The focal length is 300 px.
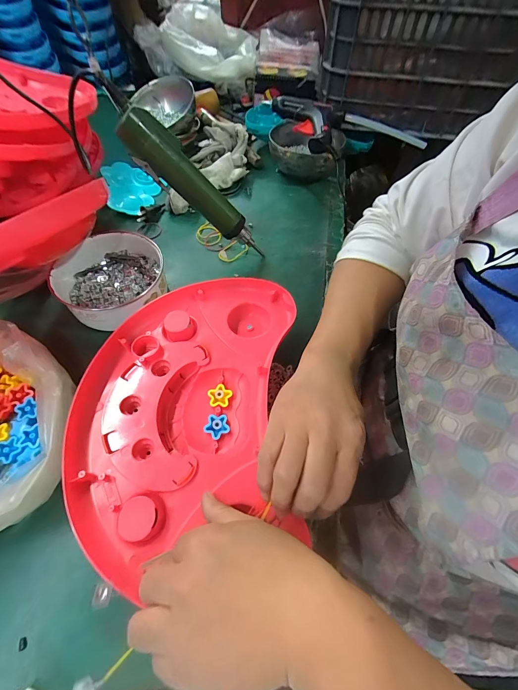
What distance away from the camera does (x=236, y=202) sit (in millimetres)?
567

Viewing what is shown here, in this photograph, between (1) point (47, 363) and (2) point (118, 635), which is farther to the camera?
(1) point (47, 363)

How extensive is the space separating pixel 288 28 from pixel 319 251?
602mm

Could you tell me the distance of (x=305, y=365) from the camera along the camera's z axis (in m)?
0.292

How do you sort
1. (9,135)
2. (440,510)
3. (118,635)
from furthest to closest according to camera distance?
(9,135) → (118,635) → (440,510)

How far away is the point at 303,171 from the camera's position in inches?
22.36

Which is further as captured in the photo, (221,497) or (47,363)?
(47,363)

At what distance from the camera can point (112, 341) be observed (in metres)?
0.341

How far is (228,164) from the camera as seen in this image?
583mm

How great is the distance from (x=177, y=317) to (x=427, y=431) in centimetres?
28.9

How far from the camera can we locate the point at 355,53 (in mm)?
515

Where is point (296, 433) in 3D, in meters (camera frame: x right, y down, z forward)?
(0.029, 0.068, 0.227)

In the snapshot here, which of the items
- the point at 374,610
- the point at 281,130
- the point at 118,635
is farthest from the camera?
the point at 281,130

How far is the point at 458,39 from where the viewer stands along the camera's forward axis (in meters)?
0.463

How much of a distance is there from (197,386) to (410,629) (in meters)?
0.322

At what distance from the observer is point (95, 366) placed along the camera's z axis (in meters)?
0.326

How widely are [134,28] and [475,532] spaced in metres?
0.932

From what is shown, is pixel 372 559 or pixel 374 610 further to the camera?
pixel 372 559

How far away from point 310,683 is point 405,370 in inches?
7.65

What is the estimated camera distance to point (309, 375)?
276 mm

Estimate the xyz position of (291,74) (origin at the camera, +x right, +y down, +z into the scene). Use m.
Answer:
(0.069, -0.579, 0.633)

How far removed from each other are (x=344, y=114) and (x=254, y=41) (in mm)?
334

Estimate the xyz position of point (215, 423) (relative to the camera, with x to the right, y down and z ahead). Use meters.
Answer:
(-0.046, 0.084, 0.316)
